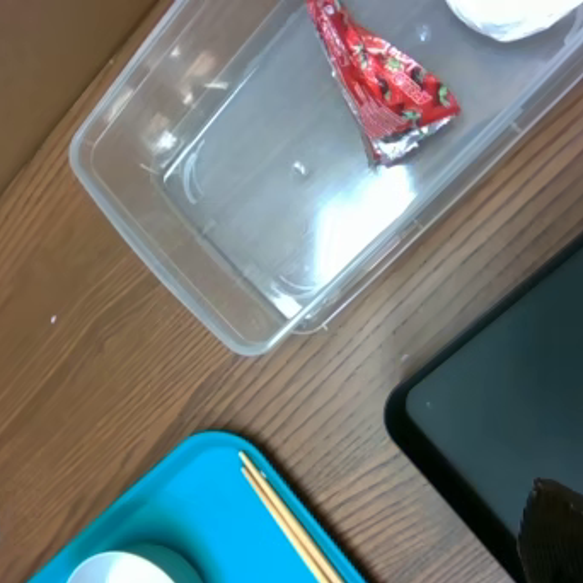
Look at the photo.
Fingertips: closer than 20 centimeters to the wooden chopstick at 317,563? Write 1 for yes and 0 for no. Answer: 0
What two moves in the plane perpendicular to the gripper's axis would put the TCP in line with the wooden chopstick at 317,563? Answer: right 4.5 centimeters, down 26.6 centimeters
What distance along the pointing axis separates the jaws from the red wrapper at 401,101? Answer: approximately 31.2 centimeters
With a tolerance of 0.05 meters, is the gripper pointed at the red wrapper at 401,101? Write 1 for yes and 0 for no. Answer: 0
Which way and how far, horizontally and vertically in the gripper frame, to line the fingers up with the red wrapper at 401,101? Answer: right 9.4 centimeters, up 4.2 centimeters
